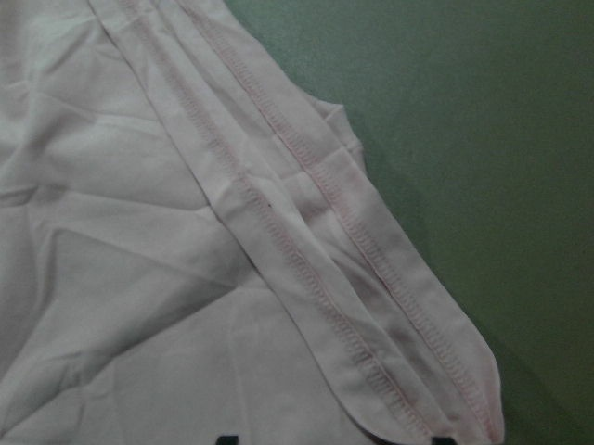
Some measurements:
From the lens, the point at <169, 287> is about seven inches away.
Out of the point at <281, 379> and the point at <233, 116>, the one further from the camera is the point at <233, 116>.
From the lens, the point at <29, 101> is about eight inches away.
